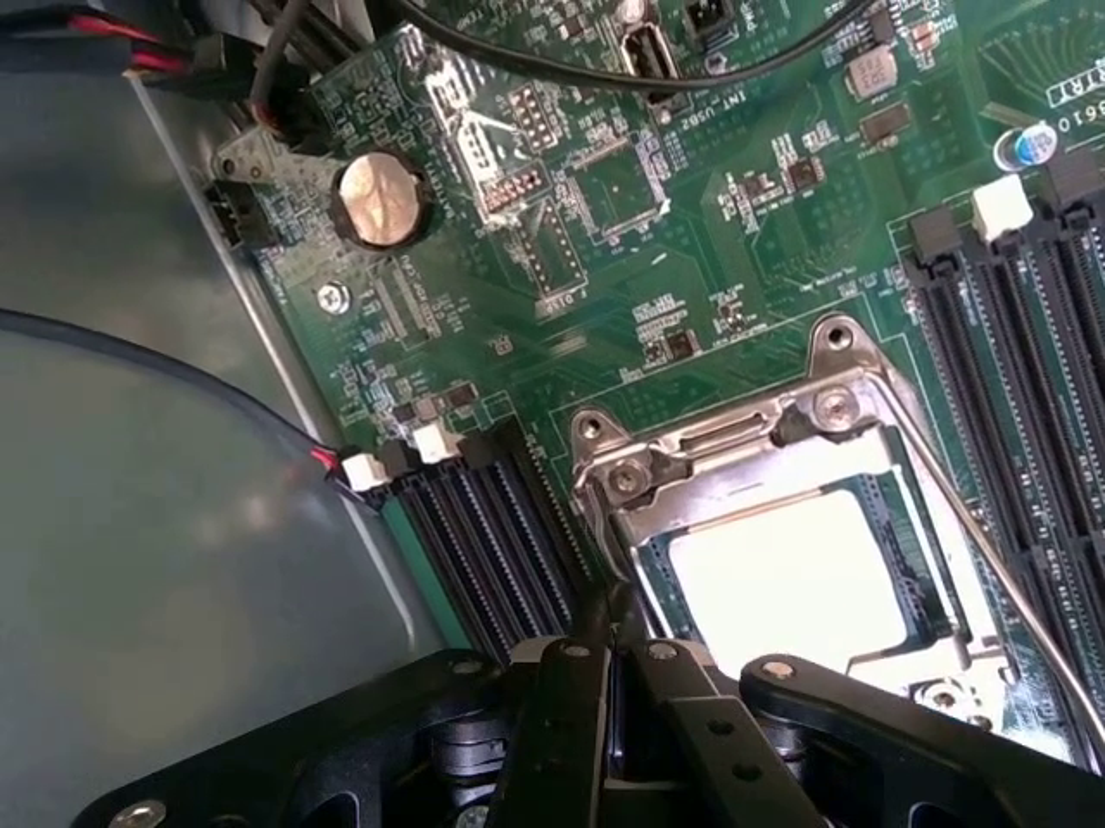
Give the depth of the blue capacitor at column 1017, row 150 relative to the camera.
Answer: Close to 11.6 cm.
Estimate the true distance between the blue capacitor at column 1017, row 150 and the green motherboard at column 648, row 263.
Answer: Close to 6.8 cm.
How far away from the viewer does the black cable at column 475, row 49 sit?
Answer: Looks like 11.4 cm.
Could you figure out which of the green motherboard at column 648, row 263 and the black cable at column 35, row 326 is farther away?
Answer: The more distant is the green motherboard.
